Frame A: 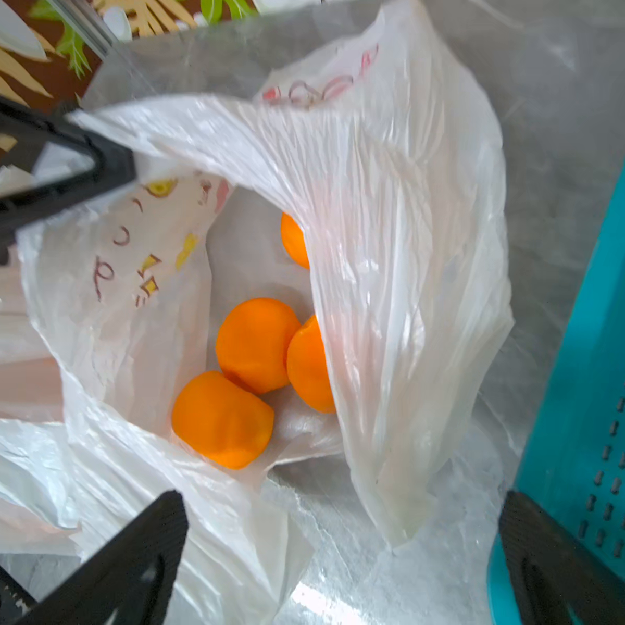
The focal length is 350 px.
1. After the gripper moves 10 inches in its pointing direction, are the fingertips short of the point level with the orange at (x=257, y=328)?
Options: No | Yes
No
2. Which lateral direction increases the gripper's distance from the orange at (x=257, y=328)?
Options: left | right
right
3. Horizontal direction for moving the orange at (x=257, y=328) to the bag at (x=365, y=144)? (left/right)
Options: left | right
right
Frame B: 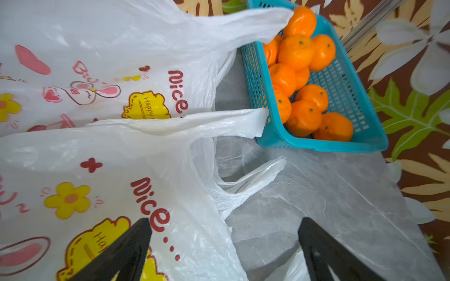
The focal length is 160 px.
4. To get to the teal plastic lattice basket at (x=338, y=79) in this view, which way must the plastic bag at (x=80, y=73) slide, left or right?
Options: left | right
right
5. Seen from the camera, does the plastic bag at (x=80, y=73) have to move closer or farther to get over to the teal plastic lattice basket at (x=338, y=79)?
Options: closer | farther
farther
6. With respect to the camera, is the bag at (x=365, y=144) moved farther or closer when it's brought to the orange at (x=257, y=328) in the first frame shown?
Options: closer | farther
farther
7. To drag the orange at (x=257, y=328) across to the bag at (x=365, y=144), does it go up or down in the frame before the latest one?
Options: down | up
up
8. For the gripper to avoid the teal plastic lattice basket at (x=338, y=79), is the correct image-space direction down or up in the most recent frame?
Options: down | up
down
